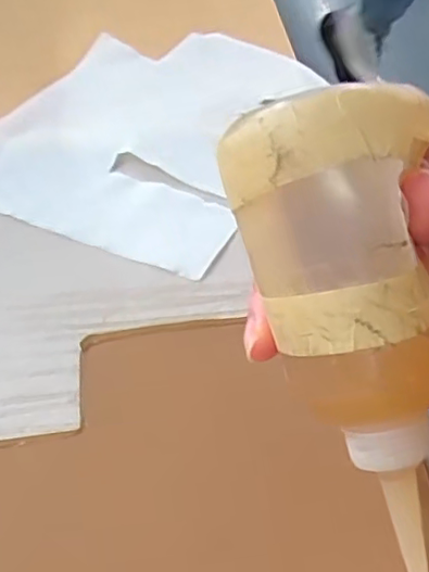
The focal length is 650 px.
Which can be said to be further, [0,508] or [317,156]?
[0,508]

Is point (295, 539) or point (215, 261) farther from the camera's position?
point (215, 261)

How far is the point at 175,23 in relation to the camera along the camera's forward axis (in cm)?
85.3

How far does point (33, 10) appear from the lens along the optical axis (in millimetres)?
795

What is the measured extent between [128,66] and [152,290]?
0.685 ft

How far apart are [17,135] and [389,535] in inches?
13.27

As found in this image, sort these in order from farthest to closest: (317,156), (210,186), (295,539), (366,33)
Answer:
(366,33) → (210,186) → (295,539) → (317,156)

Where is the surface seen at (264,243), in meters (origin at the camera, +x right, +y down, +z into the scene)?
(0.015, -0.011, 0.190)

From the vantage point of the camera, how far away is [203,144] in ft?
1.423

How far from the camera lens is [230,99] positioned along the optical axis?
0.467 m

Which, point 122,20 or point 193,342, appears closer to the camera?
point 193,342

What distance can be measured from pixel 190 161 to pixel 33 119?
0.109 m

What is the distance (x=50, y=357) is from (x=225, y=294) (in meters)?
0.092

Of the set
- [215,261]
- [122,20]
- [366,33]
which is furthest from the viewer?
[366,33]

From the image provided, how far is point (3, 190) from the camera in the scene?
405mm

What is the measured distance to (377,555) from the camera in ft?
0.774

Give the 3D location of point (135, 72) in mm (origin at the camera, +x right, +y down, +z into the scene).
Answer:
(-51, -141, 490)

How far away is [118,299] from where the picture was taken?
347 millimetres

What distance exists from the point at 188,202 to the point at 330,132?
0.228 m

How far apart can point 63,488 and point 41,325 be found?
0.316 ft

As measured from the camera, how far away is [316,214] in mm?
176

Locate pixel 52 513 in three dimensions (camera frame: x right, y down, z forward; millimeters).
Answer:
(-64, 90, 255)

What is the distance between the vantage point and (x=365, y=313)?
0.581ft
